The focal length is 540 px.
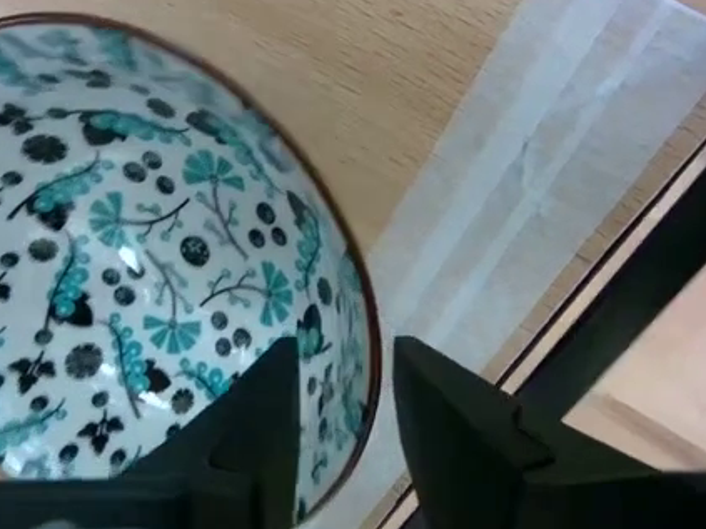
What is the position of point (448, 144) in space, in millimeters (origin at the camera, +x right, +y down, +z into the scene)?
(46, -59, 274)

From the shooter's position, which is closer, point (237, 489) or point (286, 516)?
point (237, 489)

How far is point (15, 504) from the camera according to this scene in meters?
0.033

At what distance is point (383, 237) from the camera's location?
11.67 inches

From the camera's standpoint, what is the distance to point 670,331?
0.907 feet

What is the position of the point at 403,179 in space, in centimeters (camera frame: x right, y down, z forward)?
(2.5, -4.4, 28.4)

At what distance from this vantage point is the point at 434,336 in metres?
0.307

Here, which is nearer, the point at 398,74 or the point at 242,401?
the point at 242,401

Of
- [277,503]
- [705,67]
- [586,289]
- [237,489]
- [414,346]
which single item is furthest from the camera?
[586,289]

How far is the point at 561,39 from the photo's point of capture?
0.248 metres

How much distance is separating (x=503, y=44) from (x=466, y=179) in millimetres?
63

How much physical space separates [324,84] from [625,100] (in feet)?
0.456

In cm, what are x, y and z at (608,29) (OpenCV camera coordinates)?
(10.9, -10.1, 24.4)

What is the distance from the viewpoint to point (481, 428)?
0.069 metres

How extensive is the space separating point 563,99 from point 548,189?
0.041 m

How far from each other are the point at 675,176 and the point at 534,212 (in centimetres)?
6.0

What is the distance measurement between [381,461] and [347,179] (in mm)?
178

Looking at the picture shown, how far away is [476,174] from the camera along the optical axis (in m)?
0.275

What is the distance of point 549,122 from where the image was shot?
260 mm

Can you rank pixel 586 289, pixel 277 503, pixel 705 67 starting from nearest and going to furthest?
pixel 277 503, pixel 705 67, pixel 586 289

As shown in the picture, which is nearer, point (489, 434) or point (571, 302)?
point (489, 434)

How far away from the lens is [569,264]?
10.93 inches

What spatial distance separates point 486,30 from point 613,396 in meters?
0.195
